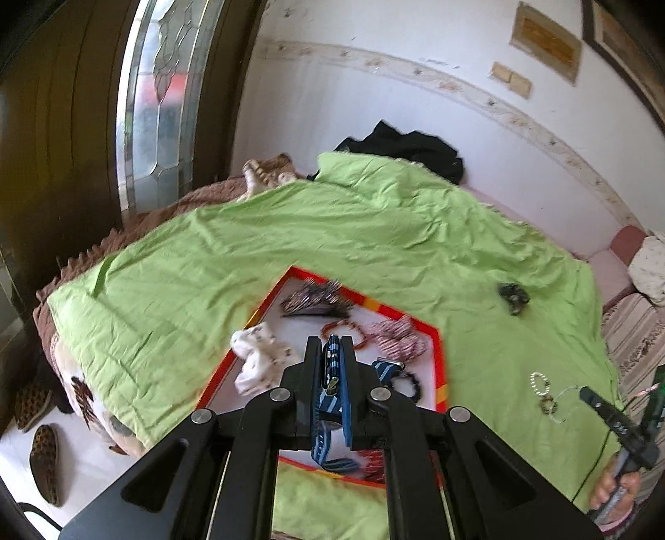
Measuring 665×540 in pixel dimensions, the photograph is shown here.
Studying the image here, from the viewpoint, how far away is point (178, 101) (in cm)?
62.4

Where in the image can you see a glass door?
(154, 104)

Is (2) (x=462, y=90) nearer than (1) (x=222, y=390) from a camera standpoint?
No

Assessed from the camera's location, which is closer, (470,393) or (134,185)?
(470,393)

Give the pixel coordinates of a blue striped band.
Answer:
(328,399)

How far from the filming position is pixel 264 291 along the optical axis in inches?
14.66

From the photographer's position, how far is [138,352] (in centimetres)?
23.1

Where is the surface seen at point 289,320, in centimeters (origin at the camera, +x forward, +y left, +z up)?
(34.3, 5.7, -5.8)

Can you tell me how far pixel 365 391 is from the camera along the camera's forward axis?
3.25 inches

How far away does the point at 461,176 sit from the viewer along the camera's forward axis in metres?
0.760

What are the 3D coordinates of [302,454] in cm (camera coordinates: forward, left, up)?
(21.1, 2.8, -17.7)

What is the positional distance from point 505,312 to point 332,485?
0.585 meters

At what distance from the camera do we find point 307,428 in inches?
2.60

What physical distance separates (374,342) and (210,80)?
1055 mm

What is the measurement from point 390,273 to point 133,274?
0.479m

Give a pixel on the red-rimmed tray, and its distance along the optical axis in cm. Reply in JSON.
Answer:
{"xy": [439, 345], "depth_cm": 36.8}

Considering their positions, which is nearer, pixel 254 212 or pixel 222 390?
pixel 222 390

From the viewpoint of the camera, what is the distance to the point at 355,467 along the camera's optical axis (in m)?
0.204

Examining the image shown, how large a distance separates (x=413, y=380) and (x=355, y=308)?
5.72 inches

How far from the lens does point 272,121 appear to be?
98.1cm

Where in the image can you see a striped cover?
(640, 328)
